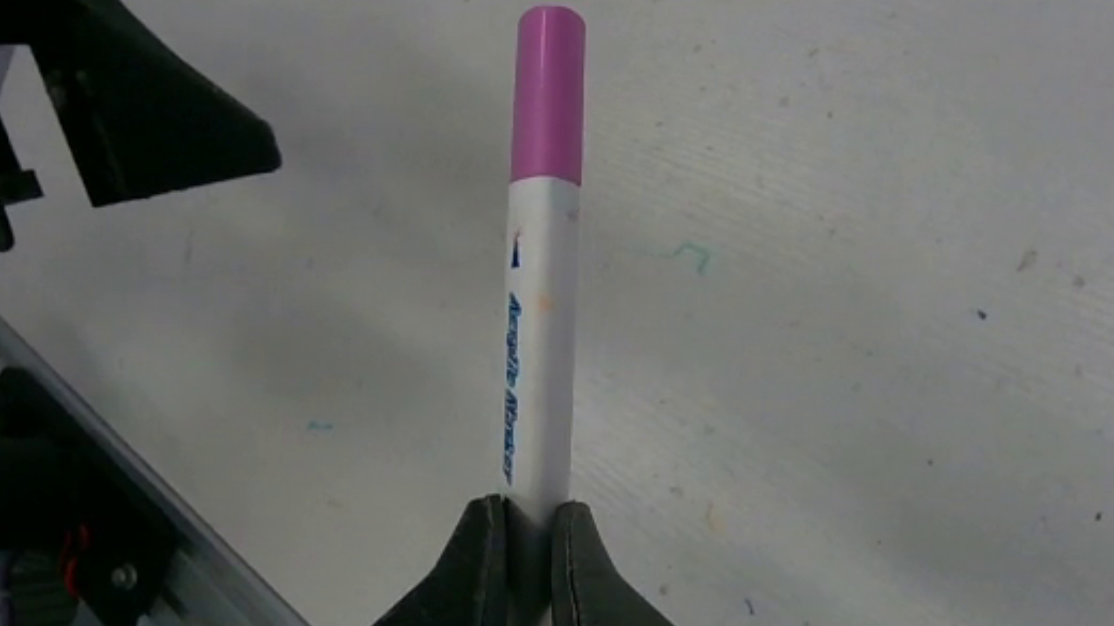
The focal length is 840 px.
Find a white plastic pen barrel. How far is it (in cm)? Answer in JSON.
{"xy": [548, 103], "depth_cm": 14.4}
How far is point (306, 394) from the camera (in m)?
0.41
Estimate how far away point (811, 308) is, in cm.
28.5
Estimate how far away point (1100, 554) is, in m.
0.24
